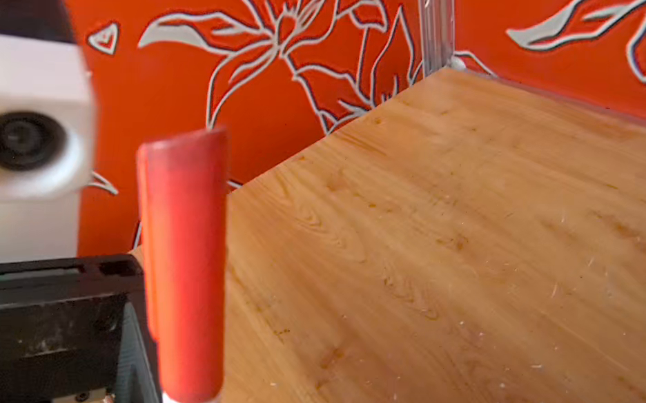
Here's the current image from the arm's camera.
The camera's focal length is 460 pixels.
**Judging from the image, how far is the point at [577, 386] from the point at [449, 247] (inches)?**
6.6

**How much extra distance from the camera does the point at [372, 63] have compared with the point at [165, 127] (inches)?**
6.5

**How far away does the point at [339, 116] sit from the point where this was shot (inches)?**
32.6

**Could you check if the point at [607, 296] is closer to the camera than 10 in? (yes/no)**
no

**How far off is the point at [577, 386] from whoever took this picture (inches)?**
16.3

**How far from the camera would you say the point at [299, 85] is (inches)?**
30.0

